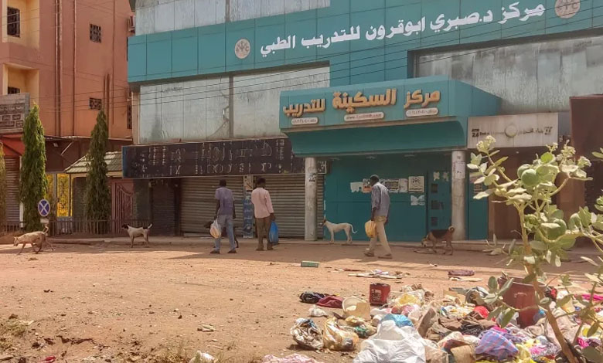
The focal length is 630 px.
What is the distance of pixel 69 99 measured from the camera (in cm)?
3052

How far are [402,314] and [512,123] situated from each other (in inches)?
451

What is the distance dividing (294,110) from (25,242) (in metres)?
8.38

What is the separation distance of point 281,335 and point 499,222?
46.8 feet

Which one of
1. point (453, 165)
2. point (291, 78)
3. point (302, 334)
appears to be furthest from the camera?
point (291, 78)

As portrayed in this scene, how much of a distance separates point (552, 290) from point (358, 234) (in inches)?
564

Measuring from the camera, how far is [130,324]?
6523mm

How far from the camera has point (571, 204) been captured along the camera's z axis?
16.9 metres

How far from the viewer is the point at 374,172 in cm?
2036

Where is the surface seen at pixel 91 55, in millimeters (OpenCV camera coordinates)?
(-10485, -6314, 31688)

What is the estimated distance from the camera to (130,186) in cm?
2584

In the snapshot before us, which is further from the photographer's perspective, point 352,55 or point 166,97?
point 166,97

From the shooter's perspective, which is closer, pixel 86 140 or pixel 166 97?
pixel 166 97

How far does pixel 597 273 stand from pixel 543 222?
57 centimetres

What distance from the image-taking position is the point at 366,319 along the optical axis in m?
6.57

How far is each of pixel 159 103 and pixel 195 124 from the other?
1.93m

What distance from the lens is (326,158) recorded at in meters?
20.6

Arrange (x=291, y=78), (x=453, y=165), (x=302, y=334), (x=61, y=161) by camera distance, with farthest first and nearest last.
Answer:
(x=61, y=161)
(x=291, y=78)
(x=453, y=165)
(x=302, y=334)

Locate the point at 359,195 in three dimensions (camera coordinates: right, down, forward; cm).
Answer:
(186, 46, 2048)

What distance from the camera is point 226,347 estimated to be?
5676mm

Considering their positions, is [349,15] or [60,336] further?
[349,15]

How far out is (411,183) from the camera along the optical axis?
19.7 metres

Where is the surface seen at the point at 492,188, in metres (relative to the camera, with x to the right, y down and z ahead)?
(1.11, 0.04, 3.70)
